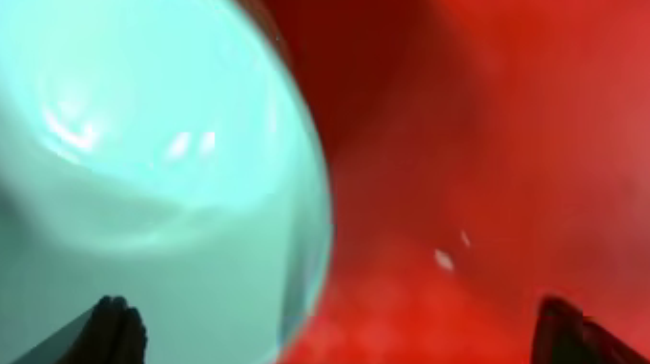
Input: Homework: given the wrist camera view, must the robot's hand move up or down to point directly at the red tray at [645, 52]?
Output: up
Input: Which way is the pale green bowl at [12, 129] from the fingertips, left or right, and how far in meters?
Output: 0.082 to the left
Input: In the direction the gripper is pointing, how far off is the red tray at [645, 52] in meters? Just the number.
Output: 0.064
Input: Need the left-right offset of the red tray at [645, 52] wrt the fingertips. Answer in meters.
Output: 0.071 to the right
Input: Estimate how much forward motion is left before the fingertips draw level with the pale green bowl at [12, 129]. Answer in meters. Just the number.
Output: 0.067
